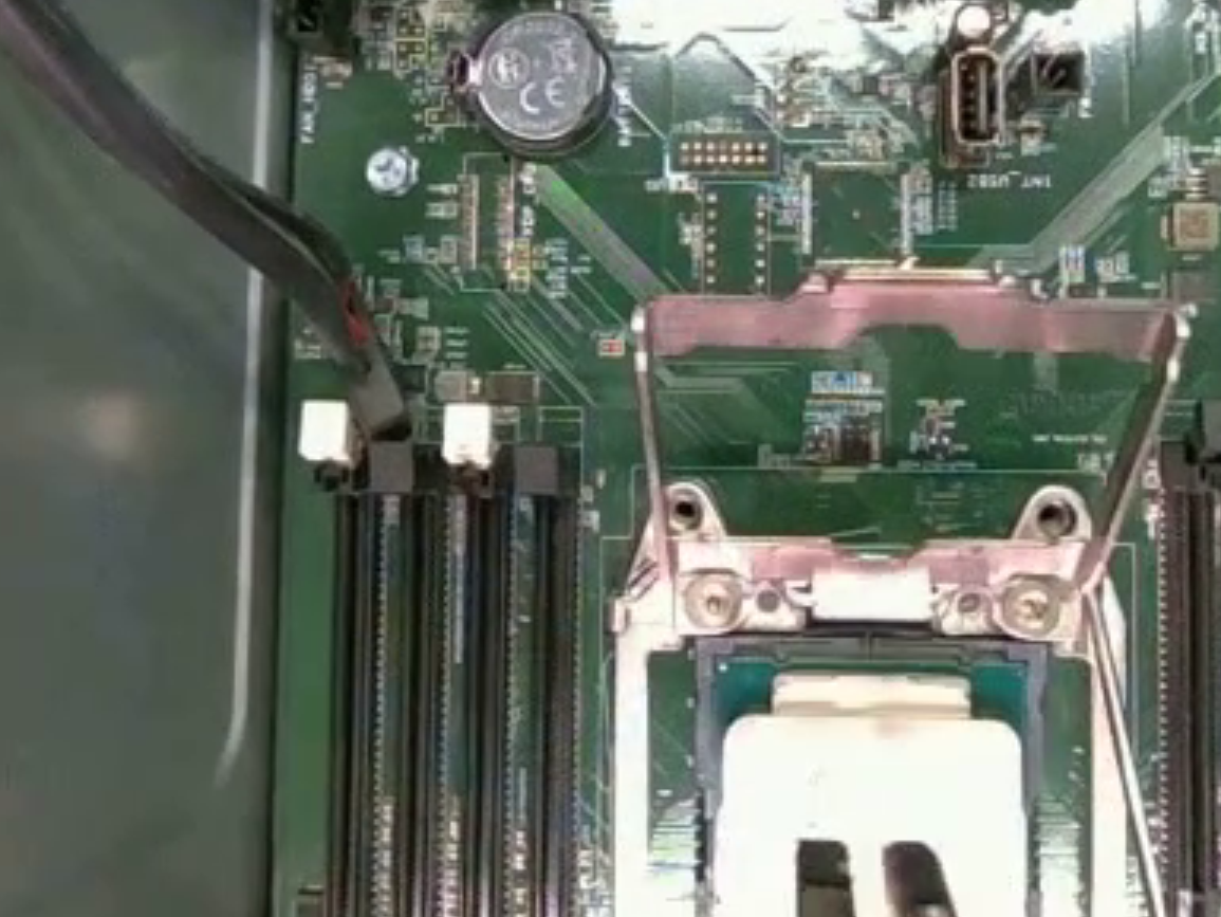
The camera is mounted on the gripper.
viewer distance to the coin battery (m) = 0.187
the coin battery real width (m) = 0.022
